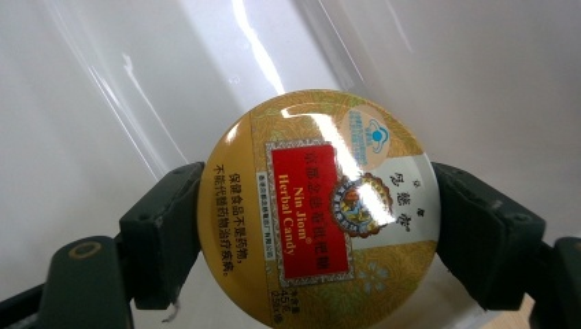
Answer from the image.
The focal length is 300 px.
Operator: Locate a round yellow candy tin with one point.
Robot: x=318, y=209
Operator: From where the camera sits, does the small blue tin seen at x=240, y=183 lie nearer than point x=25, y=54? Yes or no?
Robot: I can't see the small blue tin here.
